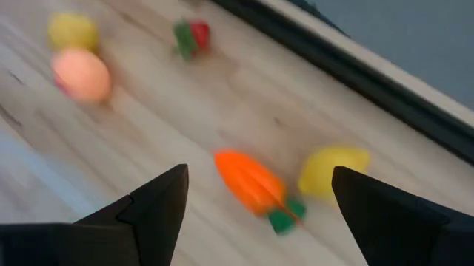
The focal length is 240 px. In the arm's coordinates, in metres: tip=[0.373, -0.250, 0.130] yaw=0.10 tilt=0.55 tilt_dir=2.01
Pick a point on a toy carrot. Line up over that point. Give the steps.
Toy carrot: pixel (252, 183)
Where the gripper would land: (271, 175)
Error right in the image ≈ -0.016 m
Error up in the image ≈ -0.007 m
Image right, in the arm's axes = (cos(yaw), sin(yaw)) = (cos(0.10), sin(0.10)) = (0.995, 0.100)
Image up, in the arm's axes = (-sin(yaw), cos(yaw)) = (-0.100, 0.995)
Move = error right · image right + error up · image up = -0.016 · (0.995, 0.100) + (-0.007) · (-0.100, 0.995) = (-0.015, -0.009) m
Target = tip + move = (0.373, -0.250) + (-0.015, -0.009) = (0.358, -0.259) m
Length of the move = √((-0.015)² + (-0.009)²) = 0.017 m
Lined up already (within 0.02 m)? 0.017 < 0.02, so yes
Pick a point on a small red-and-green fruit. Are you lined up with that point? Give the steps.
Small red-and-green fruit: pixel (192, 37)
Where the gripper would land: (271, 175)
Error right in the image ≈ -0.071 m
Error up in the image ≈ 0.131 m
Image right, in the arm's axes = (cos(yaw), sin(yaw)) = (cos(0.10), sin(0.10)) = (0.995, 0.100)
Image up, in the arm's axes = (-sin(yaw), cos(yaw)) = (-0.100, 0.995)
Move = error right · image right + error up · image up = -0.071 · (0.995, 0.100) + 0.131 · (-0.100, 0.995) = (-0.084, 0.123) m
Target = tip + move = (0.373, -0.250) + (-0.084, 0.123) = (0.289, -0.127) m
Length of the move = √((-0.084)² + 0.123²) = 0.149 m
Lined up (within 0.02 m)? 0.149 ≥ 0.02, so no
